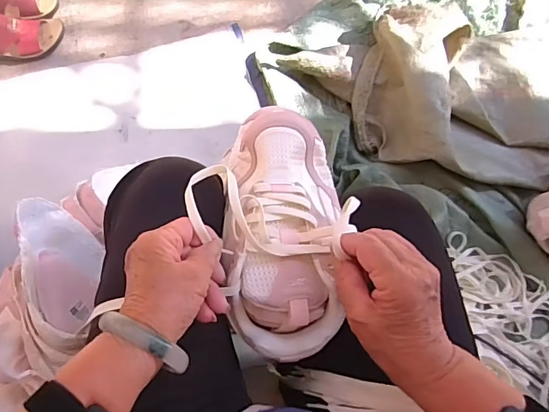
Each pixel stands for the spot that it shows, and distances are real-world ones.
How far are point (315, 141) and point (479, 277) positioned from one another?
0.542 metres

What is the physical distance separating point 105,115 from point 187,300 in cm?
62.9

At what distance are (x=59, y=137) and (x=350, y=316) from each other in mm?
678

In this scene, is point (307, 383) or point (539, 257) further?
point (539, 257)

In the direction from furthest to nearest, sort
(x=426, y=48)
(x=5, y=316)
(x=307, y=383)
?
(x=426, y=48) > (x=5, y=316) > (x=307, y=383)

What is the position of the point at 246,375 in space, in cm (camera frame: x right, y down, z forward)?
(-4.3, 24.4, 66.8)

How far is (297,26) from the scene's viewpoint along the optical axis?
3.129 feet

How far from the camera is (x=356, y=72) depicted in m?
0.875

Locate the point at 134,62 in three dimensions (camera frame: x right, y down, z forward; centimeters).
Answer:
(-28.2, -28.9, 87.4)

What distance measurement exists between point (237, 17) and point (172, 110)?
26.0 centimetres

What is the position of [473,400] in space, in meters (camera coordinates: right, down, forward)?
(0.124, 0.124, 0.321)

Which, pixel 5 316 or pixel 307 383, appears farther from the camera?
pixel 5 316

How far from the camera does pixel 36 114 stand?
80.7cm

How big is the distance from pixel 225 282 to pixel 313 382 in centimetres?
13.7

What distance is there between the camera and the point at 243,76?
0.911 m

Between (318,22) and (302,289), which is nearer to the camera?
(302,289)

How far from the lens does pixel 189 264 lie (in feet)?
1.050

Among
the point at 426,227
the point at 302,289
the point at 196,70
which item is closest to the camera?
the point at 302,289

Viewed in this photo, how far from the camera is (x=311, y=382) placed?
0.436m

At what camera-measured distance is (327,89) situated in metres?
0.917

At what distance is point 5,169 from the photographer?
0.784m

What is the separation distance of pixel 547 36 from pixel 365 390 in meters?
0.877

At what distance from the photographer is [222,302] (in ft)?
1.149
